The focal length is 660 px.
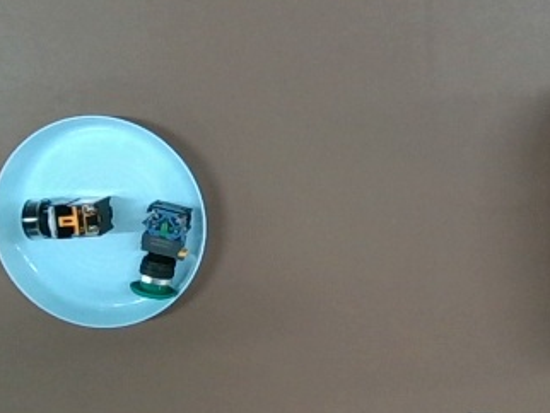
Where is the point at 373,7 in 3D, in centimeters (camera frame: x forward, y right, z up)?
(53.4, 8.1, 16.4)

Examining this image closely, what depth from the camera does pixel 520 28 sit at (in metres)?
0.53

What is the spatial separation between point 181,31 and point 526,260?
353 mm

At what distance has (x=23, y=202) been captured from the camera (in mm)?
588

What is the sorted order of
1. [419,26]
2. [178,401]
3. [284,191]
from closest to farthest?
[419,26] → [284,191] → [178,401]

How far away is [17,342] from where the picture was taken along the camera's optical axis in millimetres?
618

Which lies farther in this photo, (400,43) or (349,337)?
(349,337)

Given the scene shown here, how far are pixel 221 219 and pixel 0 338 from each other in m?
0.23

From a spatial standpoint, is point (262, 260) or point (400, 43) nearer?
point (400, 43)

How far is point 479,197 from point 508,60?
11.7cm

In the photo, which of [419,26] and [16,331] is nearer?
[419,26]

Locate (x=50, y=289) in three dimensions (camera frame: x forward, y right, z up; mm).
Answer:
(600, -197, -73)

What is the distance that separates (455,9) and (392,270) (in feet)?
0.74

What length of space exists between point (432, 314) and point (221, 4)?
322 millimetres

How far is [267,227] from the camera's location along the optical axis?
57.8 cm

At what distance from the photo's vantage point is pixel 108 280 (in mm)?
596

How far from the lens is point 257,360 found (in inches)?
23.66

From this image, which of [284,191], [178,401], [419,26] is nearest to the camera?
[419,26]

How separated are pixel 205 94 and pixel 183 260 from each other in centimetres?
14.2

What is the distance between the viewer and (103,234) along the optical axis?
56.5 cm

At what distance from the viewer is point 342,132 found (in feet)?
1.82

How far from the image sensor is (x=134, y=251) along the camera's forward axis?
0.59 metres

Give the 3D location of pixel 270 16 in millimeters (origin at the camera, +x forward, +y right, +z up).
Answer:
(543, -3, 158)
